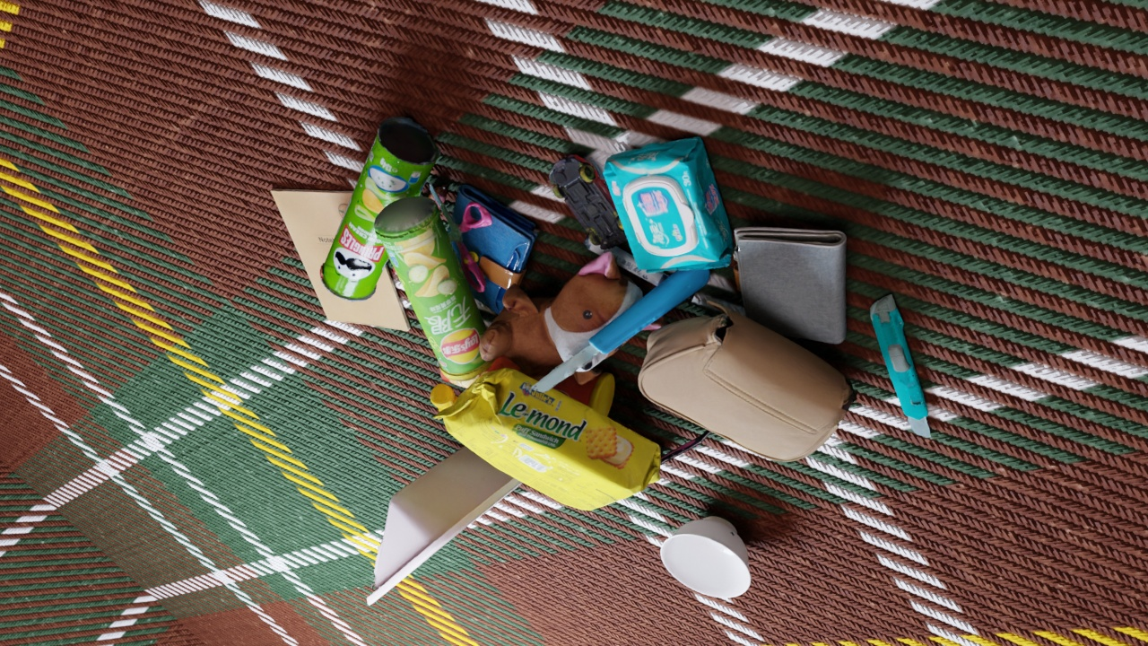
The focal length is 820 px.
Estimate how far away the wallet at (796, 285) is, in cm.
78.7
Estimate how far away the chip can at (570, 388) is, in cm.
101.5
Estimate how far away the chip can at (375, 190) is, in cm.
94.2
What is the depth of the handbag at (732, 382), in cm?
83.4
